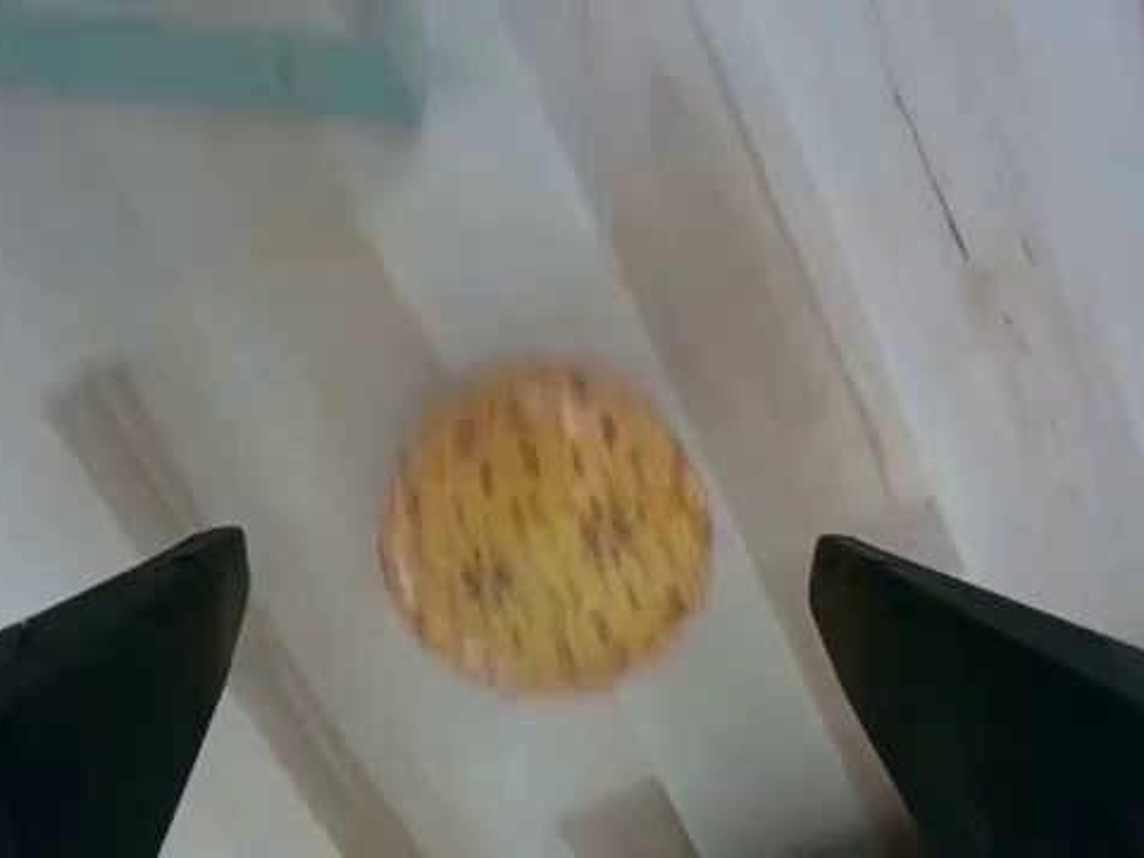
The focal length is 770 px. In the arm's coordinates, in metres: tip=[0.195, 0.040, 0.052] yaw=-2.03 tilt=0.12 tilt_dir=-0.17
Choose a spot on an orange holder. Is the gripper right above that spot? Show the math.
Orange holder: at (546, 525)
Going straight down, the gripper lands at: (524, 493)
Offset right in the picture ~ 0.004 m
Offset up in the picture ~ -0.006 m
Picture right, in the arm's axes = (cos(yaw), sin(yaw)) = (cos(-2.03), sin(-2.03)) = (-0.443, -0.896)
Picture up, in the arm's axes = (-sin(yaw), cos(yaw)) = (0.896, -0.443)
Move = offset right * picture right + offset up * picture up = 0.004 * (-0.443, -0.896) + (-0.006) * (0.896, -0.443) = (-0.007, -0.001) m
New position = tip + move = (0.195, 0.040) + (-0.007, -0.001) = (0.188, 0.039) m
Distance to move = sqrt((-0.007)**2 + (-0.001)**2) = 0.007 m
Lined up (within 0.02 m)? 0.007 < 0.02, so yes
